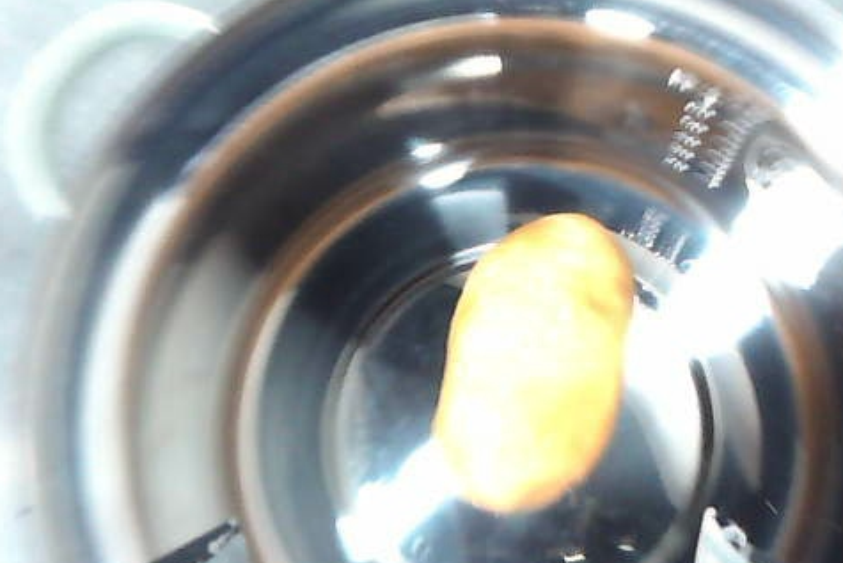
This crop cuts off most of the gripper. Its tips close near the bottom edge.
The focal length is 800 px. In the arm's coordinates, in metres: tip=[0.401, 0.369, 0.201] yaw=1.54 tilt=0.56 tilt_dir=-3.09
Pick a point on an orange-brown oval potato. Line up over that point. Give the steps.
Orange-brown oval potato: pixel (533, 359)
Spot straight below the gripper: (501, 541)
Gap right in the picture ≈ 0.009 m
Gap up in the picture ≈ 0.045 m
Picture right, in the arm's axes = (cos(yaw), sin(yaw)) = (cos(1.54), sin(1.54)) = (0.031, 1.000)
Picture up, in the arm's axes = (-sin(yaw), cos(yaw)) = (-1.000, 0.031)
Move = gap right × picture right + gap up × picture up = 0.009 × (0.031, 1.000) + 0.045 × (-1.000, 0.031) = (-0.045, 0.010) m
Goal = tip + move = (0.401, 0.369) + (-0.045, 0.010) = (0.356, 0.379) m
Length of the move = √((-0.045)² + 0.010²) = 0.046 m
Already lined up (within 0.02 m)? 0.046 ≥ 0.02, so no
